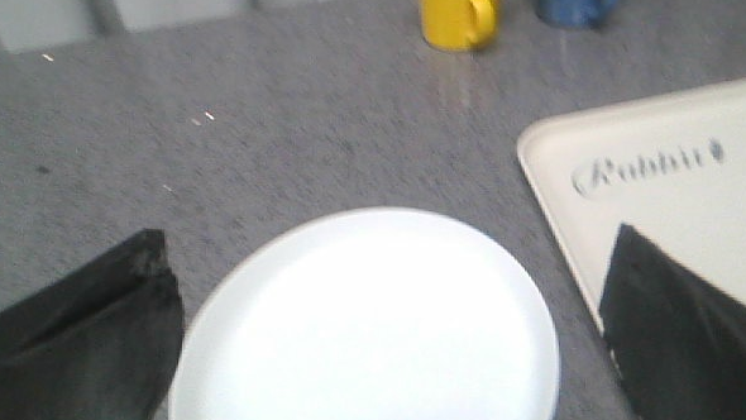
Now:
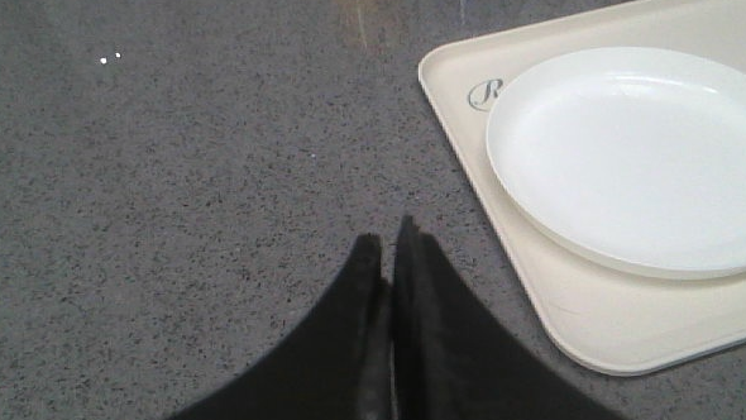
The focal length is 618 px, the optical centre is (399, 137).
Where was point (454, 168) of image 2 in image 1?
[558, 265]
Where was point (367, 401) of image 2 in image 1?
on the gripper
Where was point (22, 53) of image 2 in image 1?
[120, 110]
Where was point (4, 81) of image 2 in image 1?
[101, 139]
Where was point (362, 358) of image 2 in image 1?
on the gripper
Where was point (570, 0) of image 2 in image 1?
[688, 71]
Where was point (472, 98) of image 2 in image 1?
[577, 181]
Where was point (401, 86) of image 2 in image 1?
[498, 163]
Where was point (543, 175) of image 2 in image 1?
hidden
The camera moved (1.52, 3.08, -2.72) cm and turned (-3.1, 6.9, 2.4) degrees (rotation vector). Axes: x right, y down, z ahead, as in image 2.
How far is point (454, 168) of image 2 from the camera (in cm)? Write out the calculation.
In image 1: (558, 265)
Lens distortion: small
With the camera's turn undone = (558, 265) rotated by (3.1, -6.9, -2.4) degrees = (484, 223)
Parallax in y = 223 - 168 = 55 px
Pixels from centre = 223 - 137 = 86 px
Depth = (focal length × move down - pixels from centre × move ahead) / parallax = (618 × 3.08 - 86 × (-2.72)) / 55 = (1903.44 - (-233.92)) / 55 = 2137.36 / 55 = 38.9 cm
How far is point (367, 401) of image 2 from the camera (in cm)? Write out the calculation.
In image 1: it moves with the camera, so can't triangulate
Depth ≈ 6.8 cm
